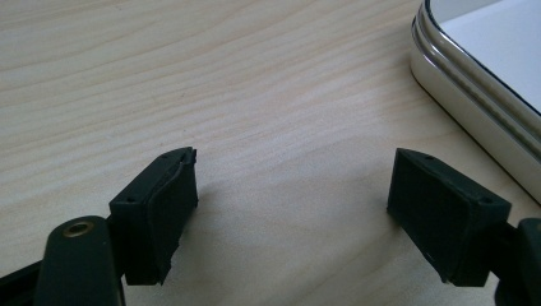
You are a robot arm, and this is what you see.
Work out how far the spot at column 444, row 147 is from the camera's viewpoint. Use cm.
about 11.6 centimetres
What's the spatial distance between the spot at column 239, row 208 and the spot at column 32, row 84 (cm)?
about 12.0 centimetres
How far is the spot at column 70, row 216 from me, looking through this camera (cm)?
about 10.2 centimetres
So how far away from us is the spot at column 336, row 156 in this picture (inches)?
about 4.5 inches
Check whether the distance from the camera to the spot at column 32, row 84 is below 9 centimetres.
no
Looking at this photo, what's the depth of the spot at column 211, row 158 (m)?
about 0.114 metres
